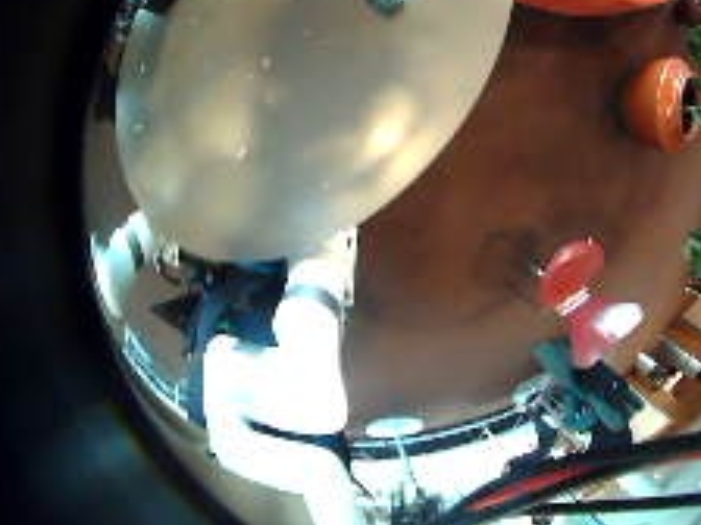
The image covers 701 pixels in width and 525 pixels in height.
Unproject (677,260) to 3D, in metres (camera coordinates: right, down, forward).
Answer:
(4.585, 0.575, 1.242)

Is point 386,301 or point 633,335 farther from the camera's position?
point 633,335

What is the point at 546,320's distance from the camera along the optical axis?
63.42 inches

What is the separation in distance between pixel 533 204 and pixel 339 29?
4.411ft

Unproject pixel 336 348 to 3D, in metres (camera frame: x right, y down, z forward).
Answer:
(-0.026, 0.110, 0.339)

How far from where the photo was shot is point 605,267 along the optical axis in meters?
1.296

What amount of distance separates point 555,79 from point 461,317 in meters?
1.651

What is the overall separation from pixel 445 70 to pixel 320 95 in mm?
183

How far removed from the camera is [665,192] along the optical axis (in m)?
0.765

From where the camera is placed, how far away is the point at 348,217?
0.390 metres

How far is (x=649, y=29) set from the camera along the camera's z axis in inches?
3.27

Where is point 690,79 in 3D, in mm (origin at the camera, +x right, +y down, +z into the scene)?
(1729, -947, 4)

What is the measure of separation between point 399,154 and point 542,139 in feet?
3.727

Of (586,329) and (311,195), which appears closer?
(311,195)

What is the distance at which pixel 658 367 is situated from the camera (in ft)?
7.609

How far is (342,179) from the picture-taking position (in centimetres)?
35.9

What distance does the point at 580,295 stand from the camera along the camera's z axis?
92.3 centimetres

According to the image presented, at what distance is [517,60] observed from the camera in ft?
2.135

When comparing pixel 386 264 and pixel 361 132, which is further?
pixel 386 264

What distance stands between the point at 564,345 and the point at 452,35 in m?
2.574

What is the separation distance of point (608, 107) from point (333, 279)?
1.772 metres
